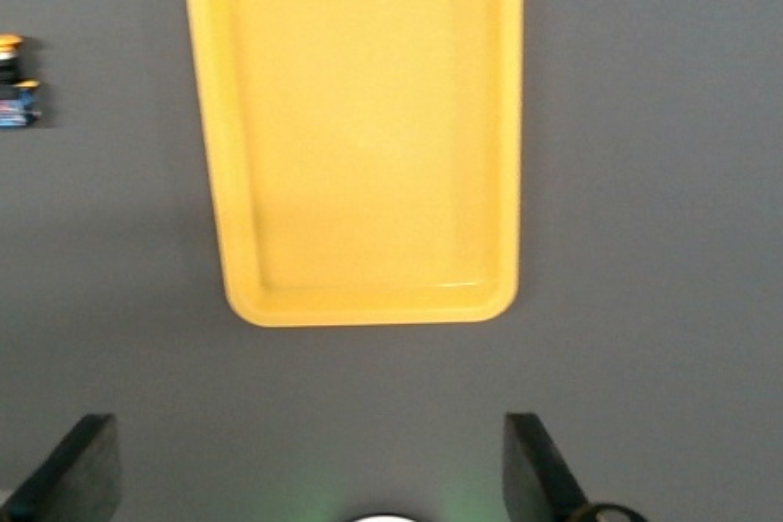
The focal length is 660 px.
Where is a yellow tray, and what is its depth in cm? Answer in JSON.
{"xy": [358, 66], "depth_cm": 56.8}
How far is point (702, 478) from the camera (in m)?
0.68
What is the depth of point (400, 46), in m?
0.56
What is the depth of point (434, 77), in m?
0.57
